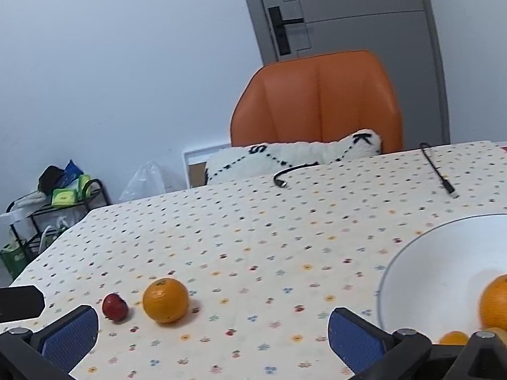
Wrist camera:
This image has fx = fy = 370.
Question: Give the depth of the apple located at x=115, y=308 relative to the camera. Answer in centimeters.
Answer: The camera is 32cm from the apple located at x=115, y=308.

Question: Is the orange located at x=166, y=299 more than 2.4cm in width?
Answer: yes

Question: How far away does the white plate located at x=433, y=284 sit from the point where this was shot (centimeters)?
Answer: Roughly 23cm.

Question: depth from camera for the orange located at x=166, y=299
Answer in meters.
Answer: Depth: 0.29m.

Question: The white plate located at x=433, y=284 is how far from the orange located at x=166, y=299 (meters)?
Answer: Around 0.21m, point to point.

